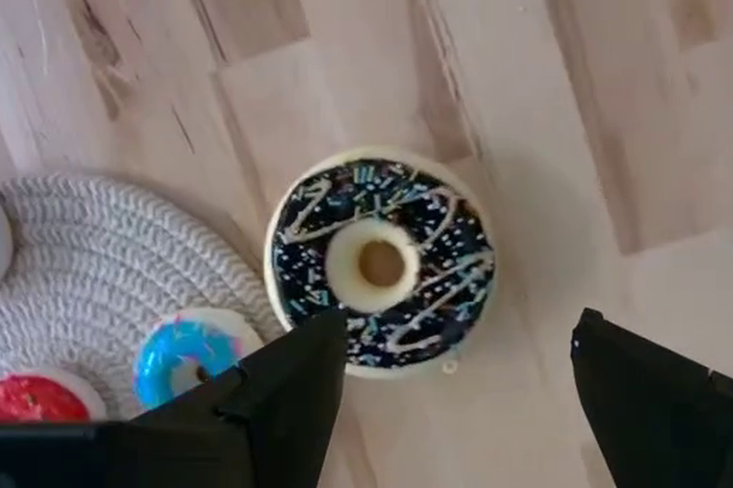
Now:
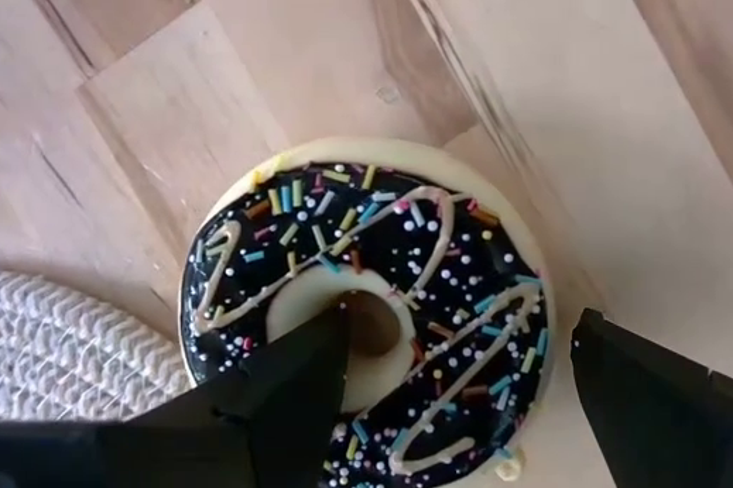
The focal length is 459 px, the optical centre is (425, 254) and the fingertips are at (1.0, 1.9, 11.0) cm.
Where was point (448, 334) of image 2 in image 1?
[439, 272]
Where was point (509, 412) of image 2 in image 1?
[463, 324]
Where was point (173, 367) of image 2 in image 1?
[239, 270]
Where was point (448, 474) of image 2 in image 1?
[421, 356]
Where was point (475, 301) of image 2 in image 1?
[458, 256]
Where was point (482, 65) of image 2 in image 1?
[479, 120]
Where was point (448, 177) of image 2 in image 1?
[455, 184]
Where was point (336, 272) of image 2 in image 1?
[380, 224]
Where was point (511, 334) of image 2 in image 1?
[473, 279]
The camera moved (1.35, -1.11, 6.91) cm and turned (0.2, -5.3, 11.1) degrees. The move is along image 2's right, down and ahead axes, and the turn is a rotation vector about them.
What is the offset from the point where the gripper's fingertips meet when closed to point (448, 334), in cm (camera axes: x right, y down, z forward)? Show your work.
In image 1: (439, 272)
Lens distortion: small
Without the rotation = (439, 272) rotated by (-0.2, 5.3, -11.1) degrees = (485, 267)
Shift in y = 267 − 334 = -67 px
Pixels from centre = 267 − 254 = 13 px
Depth = (focal length × move down − pixels from centre × move ahead) / shift = (459 × (-1.11) − 13 × 6.91) / (-67) = (-509.49 − 89.83) / (-67) = -599.32 / (-67) = 8.9 cm
Right of the camera = (x − centre x) × depth / focal length = (448 − 425) × 8.9 / 459 = 0.4 cm
Down from the camera = (y − centre y) × depth / focal length = (334 − 254) × 8.9 / 459 = 1.6 cm
From the fingertips = (right, down, depth) − fingertips = (0.4, 1.6, 8.9) − (1.0, 1.9, 11.0) = (-0.6, -0.3, -2.1) cm
Is that point where the fingertips would close? maybe
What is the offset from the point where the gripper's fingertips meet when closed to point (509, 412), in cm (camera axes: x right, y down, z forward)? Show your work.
In image 1: (463, 324)
Lens distortion: small
Without the rotation = (463, 324) rotated by (-0.2, 5.3, -11.1) degrees = (519, 314)
Shift in y = 314 − 412 = -98 px
Pixels from centre = 314 − 254 = 60 px
Depth = (focal length × move down − pixels from centre × move ahead) / shift = (459 × (-1.11) − 60 × 6.91) / (-98) = (-509.49 − 414.6) / (-98) = -924.09 / (-98) = 9.4 cm
Right of the camera = (x − centre x) × depth / focal length = (509 − 425) × 9.4 / 459 = 1.7 cm
Down from the camera = (y − centre y) × depth / focal length = (412 − 254) × 9.4 / 459 = 3.2 cm
From the fingertips = (right, down, depth) − fingertips = (1.7, 3.2, 9.4) − (1.0, 1.9, 11.0) = (0.7, 1.3, -1.6) cm
Is that point where the fingertips would close? yes
